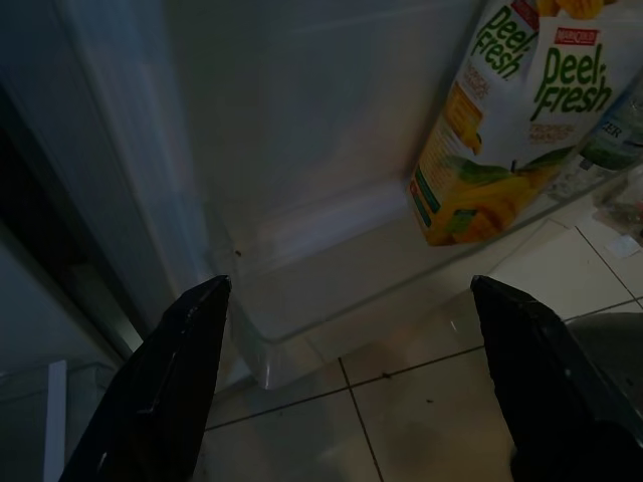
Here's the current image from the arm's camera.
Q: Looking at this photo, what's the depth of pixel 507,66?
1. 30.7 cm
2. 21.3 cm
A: 2
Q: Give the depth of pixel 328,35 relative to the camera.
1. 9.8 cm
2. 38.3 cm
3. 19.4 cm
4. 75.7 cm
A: 3
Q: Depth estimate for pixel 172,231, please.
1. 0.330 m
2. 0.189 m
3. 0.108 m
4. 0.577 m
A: 2
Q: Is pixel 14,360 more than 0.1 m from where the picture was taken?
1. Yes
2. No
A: 1
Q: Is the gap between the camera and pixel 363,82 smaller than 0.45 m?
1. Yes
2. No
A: 1
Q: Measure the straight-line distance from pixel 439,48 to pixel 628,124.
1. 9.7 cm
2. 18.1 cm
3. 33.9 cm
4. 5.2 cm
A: 2
